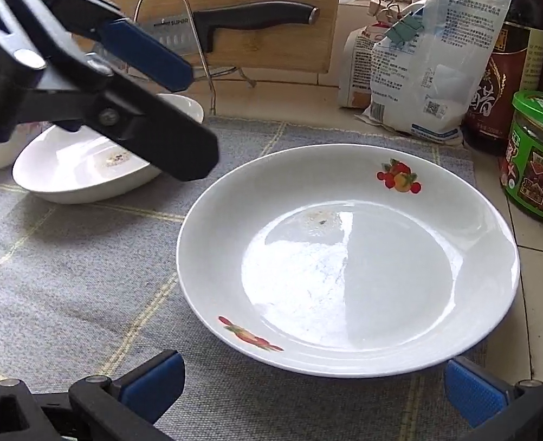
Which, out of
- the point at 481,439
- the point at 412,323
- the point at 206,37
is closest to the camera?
the point at 481,439

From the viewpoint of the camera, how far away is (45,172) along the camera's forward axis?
32.8cm

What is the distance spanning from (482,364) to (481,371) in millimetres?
87

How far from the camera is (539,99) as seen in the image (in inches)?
10.01

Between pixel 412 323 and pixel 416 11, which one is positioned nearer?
pixel 412 323

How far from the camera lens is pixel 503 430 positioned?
0.057 metres

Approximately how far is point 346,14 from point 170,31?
0.191m

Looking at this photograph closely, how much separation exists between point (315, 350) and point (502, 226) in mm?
112

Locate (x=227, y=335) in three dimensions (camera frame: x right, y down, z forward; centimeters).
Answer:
(-1.8, 4.5, 15.4)

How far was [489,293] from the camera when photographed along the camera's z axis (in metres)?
0.158

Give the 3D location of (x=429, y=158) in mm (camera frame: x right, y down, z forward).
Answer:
(132, -55, 322)

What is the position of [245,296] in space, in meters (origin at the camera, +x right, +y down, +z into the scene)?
(-0.014, 0.040, 0.209)

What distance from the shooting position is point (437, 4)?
11.27 inches

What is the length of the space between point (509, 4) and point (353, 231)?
0.229 meters

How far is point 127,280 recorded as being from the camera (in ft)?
0.762

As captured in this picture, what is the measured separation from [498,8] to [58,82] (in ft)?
1.034

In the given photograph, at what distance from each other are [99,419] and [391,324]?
15.4cm

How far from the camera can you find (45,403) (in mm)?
75

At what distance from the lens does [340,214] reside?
256 millimetres

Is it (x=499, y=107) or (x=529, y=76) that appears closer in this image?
(x=529, y=76)

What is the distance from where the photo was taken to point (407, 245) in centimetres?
22.9

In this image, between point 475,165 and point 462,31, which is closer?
point 462,31

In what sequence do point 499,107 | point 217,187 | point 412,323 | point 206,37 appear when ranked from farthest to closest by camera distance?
point 206,37, point 499,107, point 217,187, point 412,323
